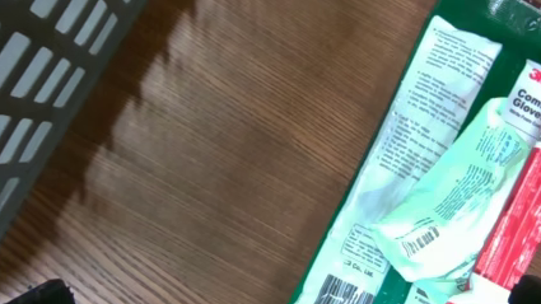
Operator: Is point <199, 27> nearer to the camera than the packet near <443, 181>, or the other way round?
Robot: The packet near <443, 181> sits closer.
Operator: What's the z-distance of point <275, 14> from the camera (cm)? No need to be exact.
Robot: Roughly 30 cm.
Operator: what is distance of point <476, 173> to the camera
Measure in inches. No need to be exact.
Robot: Approximately 10 in.
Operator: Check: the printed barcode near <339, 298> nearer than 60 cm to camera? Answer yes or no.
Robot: Yes.
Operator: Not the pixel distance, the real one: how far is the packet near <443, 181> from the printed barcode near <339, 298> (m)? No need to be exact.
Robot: Around 0.10 m.
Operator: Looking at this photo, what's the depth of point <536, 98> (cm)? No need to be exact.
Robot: 27 cm from the camera.
